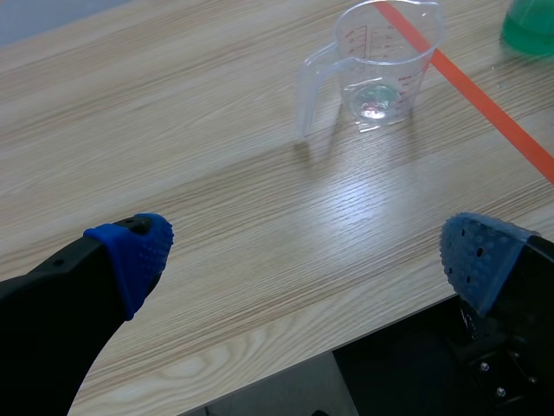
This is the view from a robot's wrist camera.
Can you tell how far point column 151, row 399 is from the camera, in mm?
255 millimetres
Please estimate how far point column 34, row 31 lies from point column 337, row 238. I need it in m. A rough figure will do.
0.72 metres
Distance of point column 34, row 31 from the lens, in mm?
640 millimetres
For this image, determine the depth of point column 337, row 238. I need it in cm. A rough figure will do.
30 centimetres
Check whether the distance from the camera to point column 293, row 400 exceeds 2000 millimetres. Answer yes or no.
No
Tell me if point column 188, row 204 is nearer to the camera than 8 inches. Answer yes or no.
No
